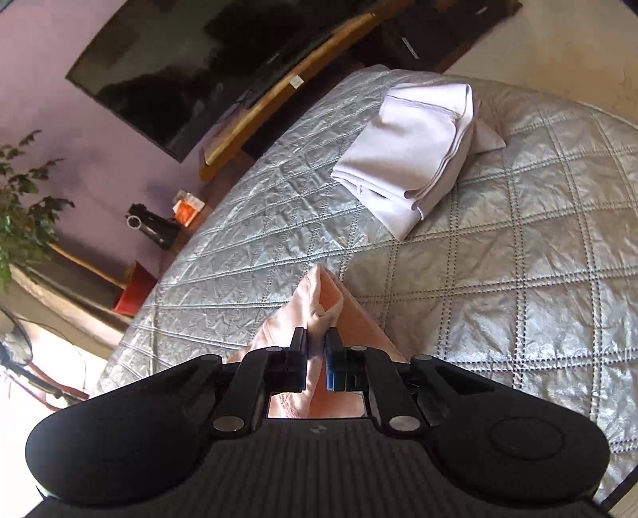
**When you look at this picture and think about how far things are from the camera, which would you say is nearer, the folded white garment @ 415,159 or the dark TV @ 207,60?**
folded white garment

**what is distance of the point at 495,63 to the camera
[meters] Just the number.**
0.810

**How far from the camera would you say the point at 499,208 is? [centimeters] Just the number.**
17.7

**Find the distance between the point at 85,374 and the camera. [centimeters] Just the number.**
113.7

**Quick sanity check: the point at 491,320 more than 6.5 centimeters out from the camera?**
Yes.

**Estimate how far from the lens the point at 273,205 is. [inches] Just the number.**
15.1

